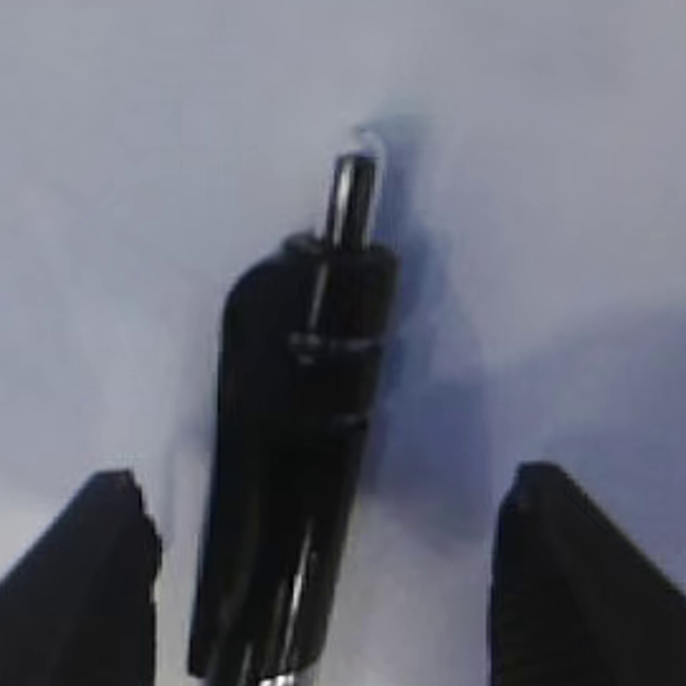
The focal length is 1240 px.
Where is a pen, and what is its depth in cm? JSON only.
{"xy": [307, 315], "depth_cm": 11.5}
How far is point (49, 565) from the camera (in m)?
0.095
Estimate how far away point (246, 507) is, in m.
0.120
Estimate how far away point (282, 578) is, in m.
0.122
